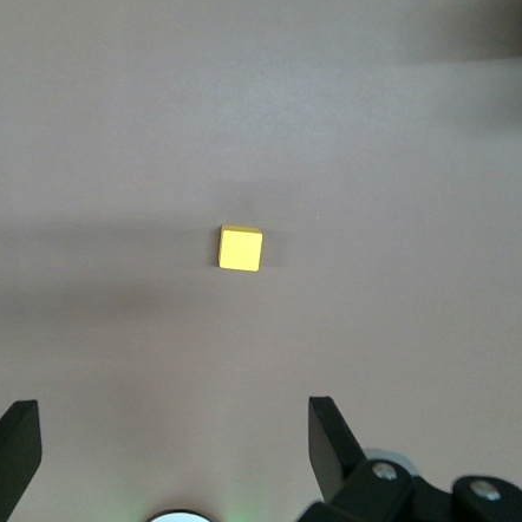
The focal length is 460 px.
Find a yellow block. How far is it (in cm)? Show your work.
Location: (240, 241)
Endpoints: (238, 270), (242, 227)
Size in pixels = sqrt((242 - 238)^2 + (270 - 227)^2) = 43 px
Real size ≈ 5.4 cm
Depth = focal length * real size / size in pixels = 460 * 5.4 / 43 = 57.8 cm
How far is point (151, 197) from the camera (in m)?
0.614
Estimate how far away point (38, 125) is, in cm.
59.7
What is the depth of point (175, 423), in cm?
67.5
